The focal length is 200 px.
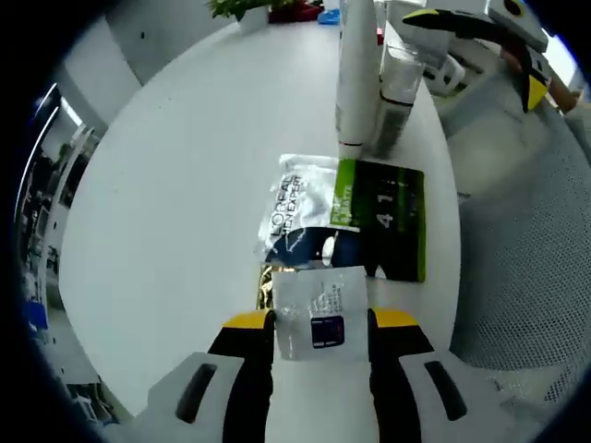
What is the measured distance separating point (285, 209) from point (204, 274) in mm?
107

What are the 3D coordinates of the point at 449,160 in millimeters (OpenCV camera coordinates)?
(171, -86, 195)

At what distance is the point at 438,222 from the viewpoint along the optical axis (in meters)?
0.172

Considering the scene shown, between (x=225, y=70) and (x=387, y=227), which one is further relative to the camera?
(x=225, y=70)

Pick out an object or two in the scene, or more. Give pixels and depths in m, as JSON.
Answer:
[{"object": "white table", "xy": [185, 185], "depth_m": 0.210}, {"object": "small silver sachet", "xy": [318, 312], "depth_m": 0.123}]

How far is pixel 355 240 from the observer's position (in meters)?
0.170

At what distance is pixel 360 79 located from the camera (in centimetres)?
10.0

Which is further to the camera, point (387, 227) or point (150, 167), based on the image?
point (150, 167)

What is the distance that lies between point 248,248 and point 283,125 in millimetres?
161

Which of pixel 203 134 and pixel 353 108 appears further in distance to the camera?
pixel 203 134

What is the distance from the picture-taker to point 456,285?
0.494 ft

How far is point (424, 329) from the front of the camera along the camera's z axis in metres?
0.142

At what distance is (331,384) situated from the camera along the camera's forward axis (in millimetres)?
133

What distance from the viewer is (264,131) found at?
225mm

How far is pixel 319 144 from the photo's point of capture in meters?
0.210

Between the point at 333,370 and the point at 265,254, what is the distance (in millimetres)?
123

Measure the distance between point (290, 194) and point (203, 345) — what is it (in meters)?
0.181

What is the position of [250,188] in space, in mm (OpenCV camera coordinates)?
(-68, -41, 198)
